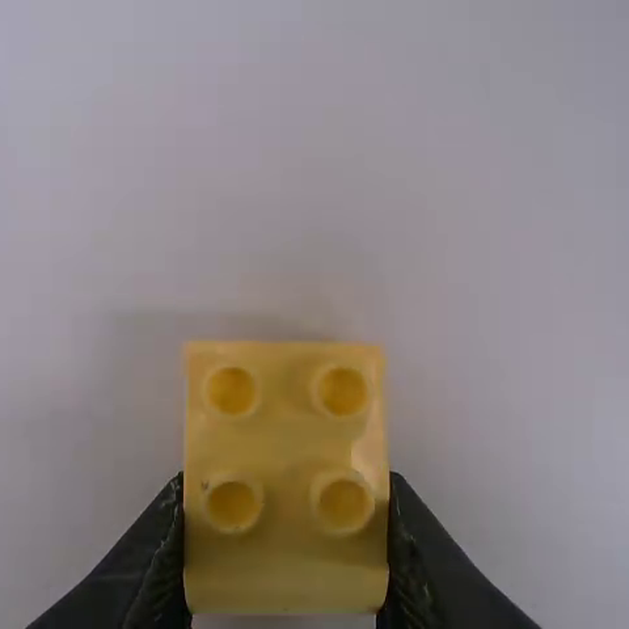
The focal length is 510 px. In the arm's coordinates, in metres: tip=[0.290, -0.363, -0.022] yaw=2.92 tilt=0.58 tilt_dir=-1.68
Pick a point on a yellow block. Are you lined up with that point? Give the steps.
Yellow block: pixel (287, 444)
Spot straight below the gripper: (273, 505)
Error right in the picture ~ 0.004 m
Error up in the picture ~ 0.013 m
Picture right, in the arm's axes = (cos(yaw), sin(yaw)) = (cos(2.92), sin(2.92)) = (-0.976, 0.220)
Picture up, in the arm's axes = (-sin(yaw), cos(yaw)) = (-0.220, -0.976)
Move = error right * picture right + error up * picture up = 0.004 * (-0.976, 0.220) + 0.013 * (-0.220, -0.976) = (-0.007, -0.012) m
New position = tip + move = (0.290, -0.363) + (-0.007, -0.012) = (0.283, -0.375) m
Length of the move = sqrt((-0.007)**2 + (-0.012)**2) = 0.014 m
Lined up (within 0.02 m)? 0.014 < 0.02, so yes
